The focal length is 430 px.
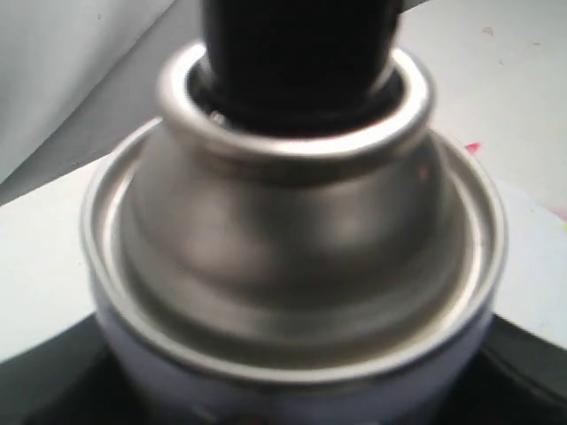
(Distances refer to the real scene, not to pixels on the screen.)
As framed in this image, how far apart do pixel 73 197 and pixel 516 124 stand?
533 mm

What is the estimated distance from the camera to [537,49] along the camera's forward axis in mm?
573

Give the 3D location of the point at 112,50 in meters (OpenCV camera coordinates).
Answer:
(-0.292, -0.245, 0.760)

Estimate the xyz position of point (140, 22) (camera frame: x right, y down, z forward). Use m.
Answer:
(-0.243, -0.292, 0.755)

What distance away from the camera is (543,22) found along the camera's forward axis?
2.001 feet

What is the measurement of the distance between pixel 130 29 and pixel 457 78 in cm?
53.7

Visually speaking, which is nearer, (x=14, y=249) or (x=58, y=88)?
(x=14, y=249)

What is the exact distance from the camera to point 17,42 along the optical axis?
2.200 ft

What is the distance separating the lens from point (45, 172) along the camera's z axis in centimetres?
84.5

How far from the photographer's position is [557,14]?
617 mm

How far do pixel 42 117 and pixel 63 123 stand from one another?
37mm

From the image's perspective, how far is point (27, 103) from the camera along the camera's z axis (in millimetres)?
738

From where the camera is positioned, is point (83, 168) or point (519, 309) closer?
point (519, 309)

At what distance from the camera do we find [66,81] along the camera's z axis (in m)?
0.749

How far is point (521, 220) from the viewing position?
40.2cm

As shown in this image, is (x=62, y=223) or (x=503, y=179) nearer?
(x=503, y=179)

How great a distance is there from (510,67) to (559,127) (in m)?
0.123
